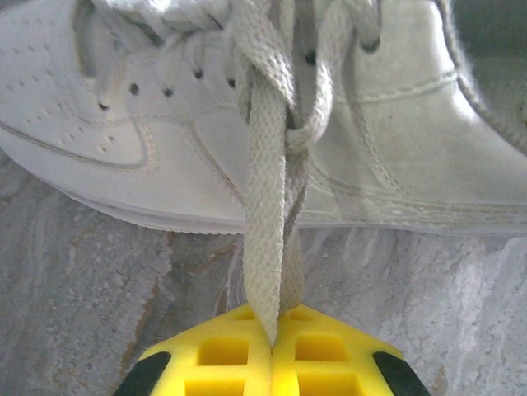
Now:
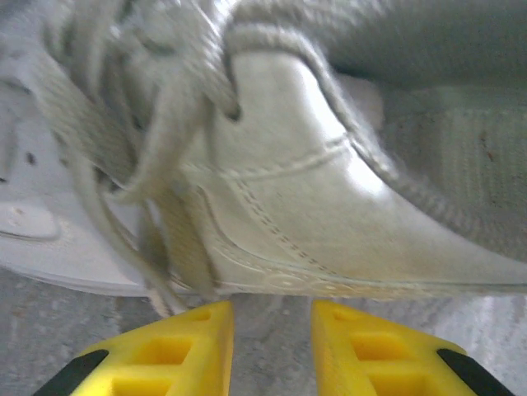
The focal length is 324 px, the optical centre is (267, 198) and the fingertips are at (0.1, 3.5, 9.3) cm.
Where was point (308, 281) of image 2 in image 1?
[379, 205]
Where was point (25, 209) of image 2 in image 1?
[117, 136]
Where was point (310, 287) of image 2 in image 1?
[377, 212]
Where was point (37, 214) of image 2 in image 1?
[128, 141]
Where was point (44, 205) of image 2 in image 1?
[138, 133]
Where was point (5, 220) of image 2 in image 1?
[93, 146]
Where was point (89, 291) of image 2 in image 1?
[146, 225]
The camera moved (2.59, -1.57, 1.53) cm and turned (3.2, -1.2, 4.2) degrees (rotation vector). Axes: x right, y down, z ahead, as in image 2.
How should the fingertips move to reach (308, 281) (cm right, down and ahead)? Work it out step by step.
Same point in image 1: (379, 205)
Lens distortion: small
Without the rotation = (379, 205) rotated by (-3.2, 1.2, -4.2) degrees = (388, 215)
Disparity in x = 388 - 308 = 80 px
Pixels from centre = 388 - 267 = 121 px
Depth = (focal length × move right - pixels from centre × move ahead) / disparity = (324 × 2.59 - 121 × 1.53) / 80 = (839.16 - 185.13) / 80 = 654.03 / 80 = 8.2 cm
Right of the camera = (x - centre x) × depth / focal length = (308 - 267) × 8.2 / 324 = 1.0 cm
Down from the camera = (y - centre y) × depth / focal length = (281 - 198) × 8.2 / 324 = 2.1 cm
From the fingertips = (right, down, depth) - fingertips = (1.0, 2.1, 8.2) - (0.1, 3.5, 9.3) = (0.9, -1.4, -1.1) cm
If I closed now, would that point be between the fingertips? maybe
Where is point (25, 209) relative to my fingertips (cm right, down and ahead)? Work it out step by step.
Same point in image 1: (117, 136)
Lens distortion: small
Without the rotation = (117, 136) rotated by (-3.2, 1.2, -4.2) degrees = (123, 166)
Disparity in x = 123 - 25 = 98 px
Pixels from centre = 123 - 267 = -144 px
Depth = (focal length × move right - pixels from centre × move ahead) / disparity = (324 × 2.59 - (-144) × 1.53) / 98 = (839.16 - (-220.32)) / 98 = 1059.48 / 98 = 10.8 cm
Right of the camera = (x - centre x) × depth / focal length = (25 - 267) × 10.8 / 324 = -8.1 cm
Down from the camera = (y - centre y) × depth / focal length = (209 - 198) × 10.8 / 324 = 0.4 cm
From the fingertips = (right, down, depth) - fingertips = (-8.1, 0.4, 10.8) - (0.1, 3.5, 9.3) = (-8.2, -3.1, 1.5) cm
If I closed now, would that point be between the fingertips? no
